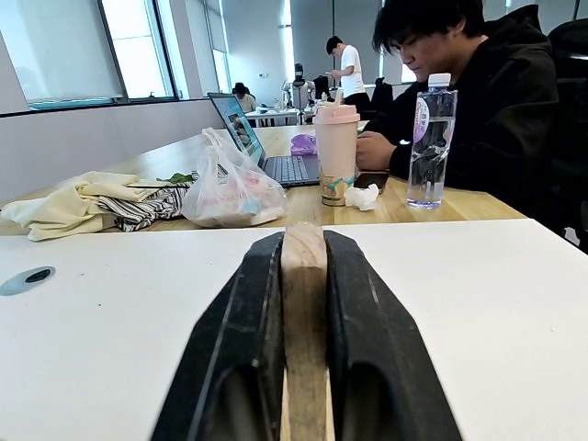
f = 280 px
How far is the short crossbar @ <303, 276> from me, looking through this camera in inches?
Approximately 2.9 inches
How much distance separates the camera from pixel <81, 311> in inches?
Approximately 11.7 inches
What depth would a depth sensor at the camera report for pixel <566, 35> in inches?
Approximately 28.1 inches
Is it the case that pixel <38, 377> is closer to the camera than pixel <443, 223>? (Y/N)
Y
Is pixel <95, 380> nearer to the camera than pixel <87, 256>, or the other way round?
Pixel <95, 380>
